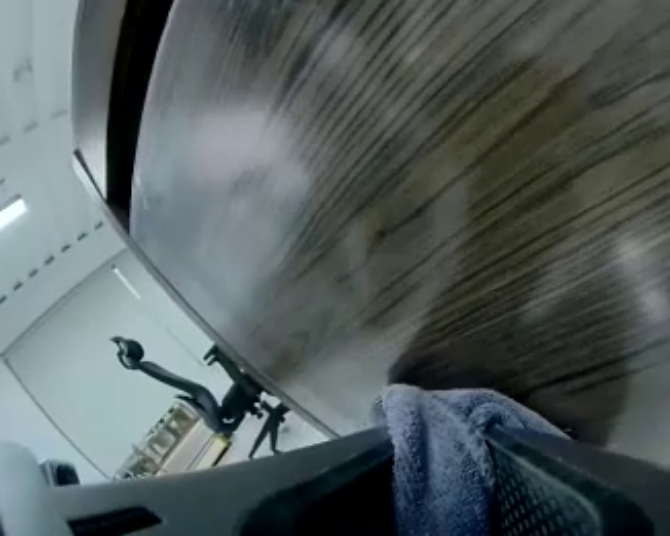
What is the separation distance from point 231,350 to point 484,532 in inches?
7.01

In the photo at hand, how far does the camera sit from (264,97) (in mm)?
92

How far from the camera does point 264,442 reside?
222.0 centimetres

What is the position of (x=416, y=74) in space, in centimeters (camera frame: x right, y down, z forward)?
(1.6, -4.4, 6.3)

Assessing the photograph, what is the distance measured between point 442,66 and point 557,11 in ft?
0.088

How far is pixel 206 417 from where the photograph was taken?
1.765 m

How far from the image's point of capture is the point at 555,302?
71 millimetres

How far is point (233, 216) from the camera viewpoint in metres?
0.129

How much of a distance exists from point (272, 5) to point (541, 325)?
0.119 m

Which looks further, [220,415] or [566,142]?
[220,415]

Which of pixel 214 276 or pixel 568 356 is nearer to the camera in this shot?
pixel 568 356

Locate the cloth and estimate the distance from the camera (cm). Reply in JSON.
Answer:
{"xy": [432, 469], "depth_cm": 8.0}

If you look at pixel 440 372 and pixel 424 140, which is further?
pixel 440 372

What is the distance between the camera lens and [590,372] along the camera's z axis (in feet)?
0.246

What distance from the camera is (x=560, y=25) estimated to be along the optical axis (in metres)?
0.041

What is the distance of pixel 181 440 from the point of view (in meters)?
3.254

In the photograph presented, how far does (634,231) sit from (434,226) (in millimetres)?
52

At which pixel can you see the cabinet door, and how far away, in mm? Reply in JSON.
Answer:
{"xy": [613, 97], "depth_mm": 41}

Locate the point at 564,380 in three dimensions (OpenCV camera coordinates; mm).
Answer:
(75, 40, 83)
